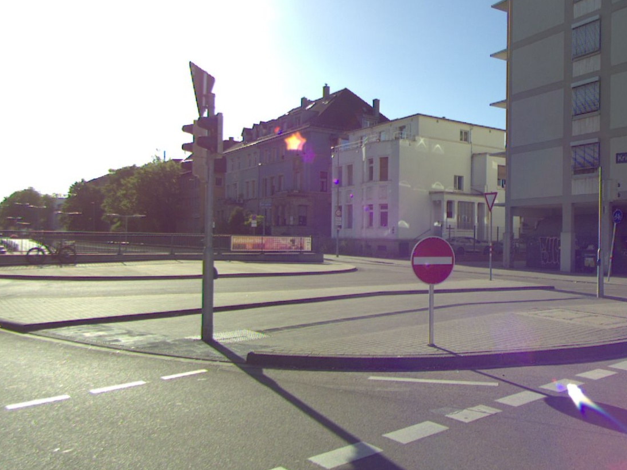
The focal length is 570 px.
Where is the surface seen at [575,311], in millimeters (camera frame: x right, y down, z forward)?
(4340, 1229, 8974)

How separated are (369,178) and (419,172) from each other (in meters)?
4.25

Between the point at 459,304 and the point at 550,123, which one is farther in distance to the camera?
the point at 550,123

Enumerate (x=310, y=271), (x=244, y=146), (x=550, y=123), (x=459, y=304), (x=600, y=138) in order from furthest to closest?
(x=244, y=146) > (x=550, y=123) > (x=600, y=138) > (x=310, y=271) > (x=459, y=304)

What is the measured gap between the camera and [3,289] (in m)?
17.0

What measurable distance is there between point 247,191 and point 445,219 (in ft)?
123

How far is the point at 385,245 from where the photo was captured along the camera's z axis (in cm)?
5133

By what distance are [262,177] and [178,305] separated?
201 ft

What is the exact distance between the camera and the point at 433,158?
46.4m

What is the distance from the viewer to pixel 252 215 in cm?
6268

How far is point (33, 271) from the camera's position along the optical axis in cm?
2204

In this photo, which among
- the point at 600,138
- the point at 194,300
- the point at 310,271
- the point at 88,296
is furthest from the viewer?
the point at 600,138

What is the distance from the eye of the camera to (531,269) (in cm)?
2933

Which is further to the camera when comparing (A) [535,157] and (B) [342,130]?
(B) [342,130]

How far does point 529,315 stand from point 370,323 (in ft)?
8.35

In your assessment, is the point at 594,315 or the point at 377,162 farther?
the point at 377,162

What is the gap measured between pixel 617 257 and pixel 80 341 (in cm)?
2732

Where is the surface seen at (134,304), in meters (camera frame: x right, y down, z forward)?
(-3.55, 1.34, 12.22)

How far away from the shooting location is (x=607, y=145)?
26891 millimetres

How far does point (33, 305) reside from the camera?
12286 millimetres

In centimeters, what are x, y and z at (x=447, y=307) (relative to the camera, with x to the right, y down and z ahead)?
(262, 135, 1087)

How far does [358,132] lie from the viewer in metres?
53.7

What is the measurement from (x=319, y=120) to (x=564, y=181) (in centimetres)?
3645
